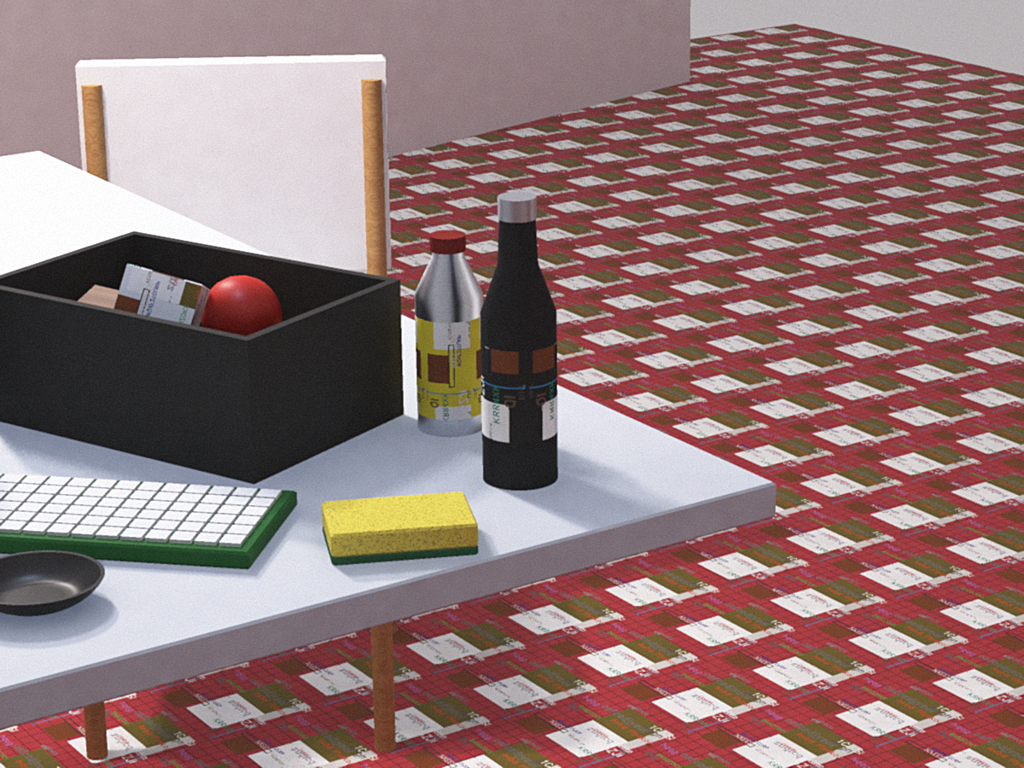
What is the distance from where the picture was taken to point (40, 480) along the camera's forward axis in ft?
6.598

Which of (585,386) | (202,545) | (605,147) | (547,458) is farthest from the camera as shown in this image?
(605,147)

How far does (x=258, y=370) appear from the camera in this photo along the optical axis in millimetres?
2026

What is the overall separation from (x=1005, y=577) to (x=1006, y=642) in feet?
0.795

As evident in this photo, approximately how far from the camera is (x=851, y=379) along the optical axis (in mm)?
4840

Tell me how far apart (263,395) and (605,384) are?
9.247 ft

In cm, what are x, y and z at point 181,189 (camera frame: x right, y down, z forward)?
(-45.6, -26.8, 354.6)

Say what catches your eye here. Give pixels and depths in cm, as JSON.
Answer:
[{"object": "box", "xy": [161, 296], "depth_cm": 212.7}, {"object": "bottle", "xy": [448, 340], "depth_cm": 211.9}]

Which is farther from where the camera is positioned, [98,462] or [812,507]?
[812,507]

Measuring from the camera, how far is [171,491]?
1.986m

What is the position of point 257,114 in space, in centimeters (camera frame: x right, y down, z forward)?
(-34.8, -36.8, 351.7)

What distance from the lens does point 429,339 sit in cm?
212.3

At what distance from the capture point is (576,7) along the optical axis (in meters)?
6.993

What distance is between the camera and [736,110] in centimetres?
705.0

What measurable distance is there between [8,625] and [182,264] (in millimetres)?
576

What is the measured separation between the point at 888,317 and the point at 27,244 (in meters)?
2.786

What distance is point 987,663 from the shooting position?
3.635m

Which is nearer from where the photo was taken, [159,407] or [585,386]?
[159,407]
